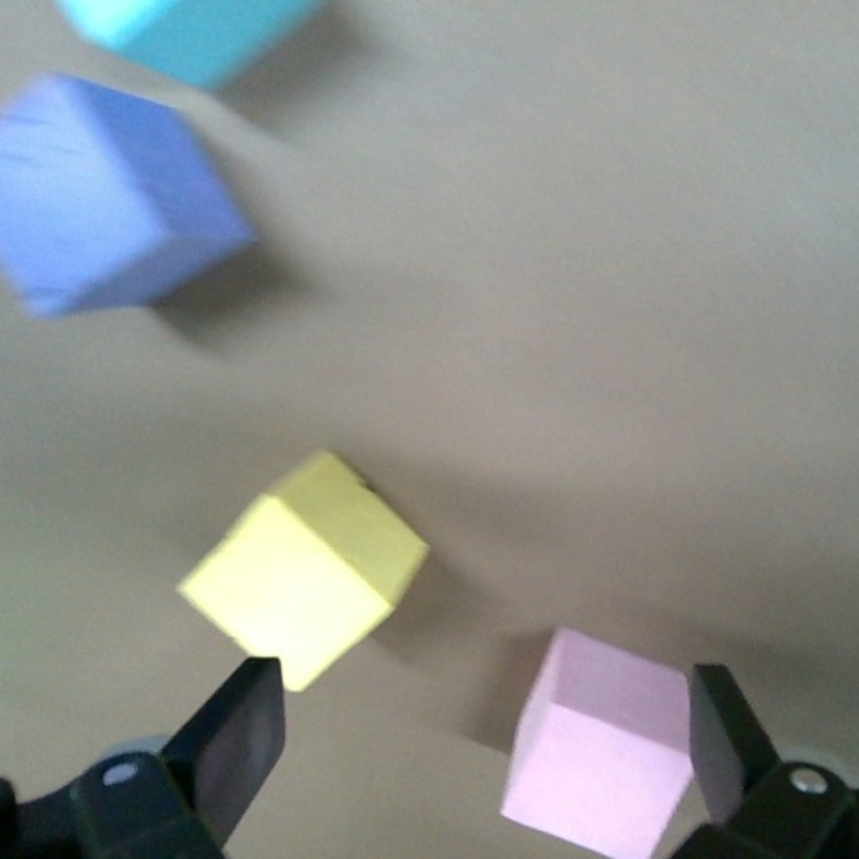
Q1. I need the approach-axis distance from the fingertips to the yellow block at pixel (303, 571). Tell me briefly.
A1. It's 9cm.

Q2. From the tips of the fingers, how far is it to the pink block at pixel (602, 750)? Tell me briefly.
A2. 12cm.

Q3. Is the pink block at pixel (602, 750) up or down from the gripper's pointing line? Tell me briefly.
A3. The gripper should go down.

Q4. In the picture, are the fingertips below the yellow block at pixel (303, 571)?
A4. Yes.

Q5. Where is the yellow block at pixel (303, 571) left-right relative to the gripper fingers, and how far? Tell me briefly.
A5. From here, 7cm left.

